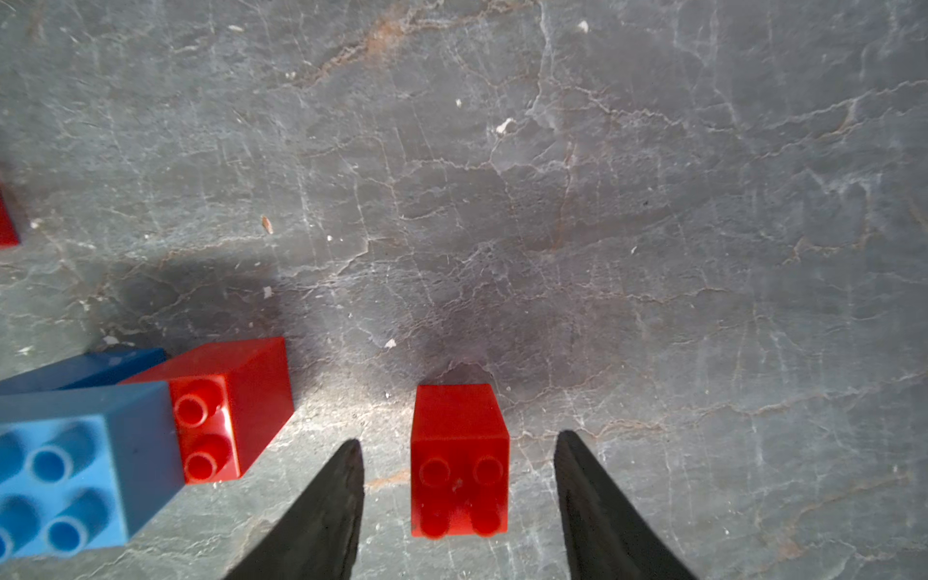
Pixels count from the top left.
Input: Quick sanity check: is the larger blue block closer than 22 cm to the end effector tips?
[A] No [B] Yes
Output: [B]
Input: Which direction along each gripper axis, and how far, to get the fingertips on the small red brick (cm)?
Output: 0.0 cm right, 0.1 cm up and 0.4 cm forward
